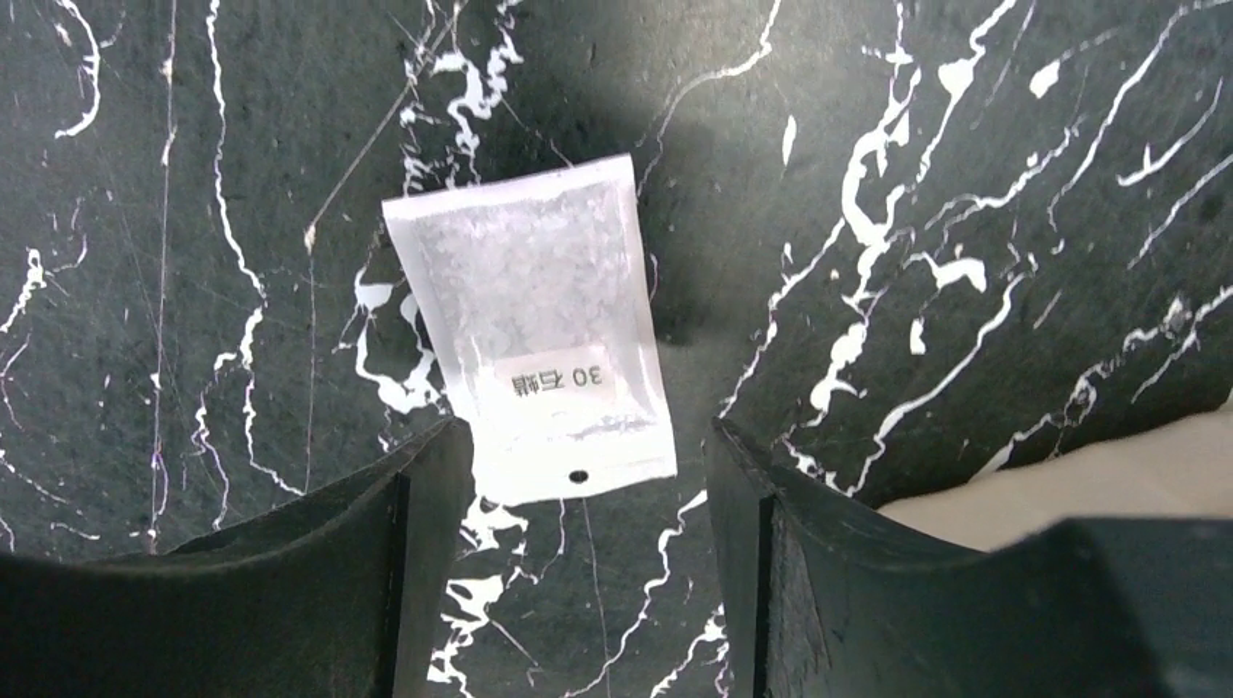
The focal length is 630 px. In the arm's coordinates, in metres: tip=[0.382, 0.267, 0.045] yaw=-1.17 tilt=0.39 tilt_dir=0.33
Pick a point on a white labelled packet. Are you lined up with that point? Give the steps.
White labelled packet: at (519, 247)
Going straight down, the gripper lands at: (584, 374)
Error right in the picture ~ -0.015 m
Error up in the picture ~ 0.037 m
Picture right, in the arm's axes = (cos(yaw), sin(yaw)) = (cos(-1.17), sin(-1.17)) = (0.390, -0.921)
Picture up, in the arm's axes = (-sin(yaw), cos(yaw)) = (0.921, 0.390)
Move = error right * picture right + error up * picture up = -0.015 * (0.390, -0.921) + 0.037 * (0.921, 0.390) = (0.028, 0.028) m
New position = tip + move = (0.382, 0.267) + (0.028, 0.028) = (0.410, 0.295) m
Distance to move = sqrt(0.028**2 + 0.028**2) = 0.040 m
Lined up (within 0.02 m)? 0.040 >= 0.02, so no
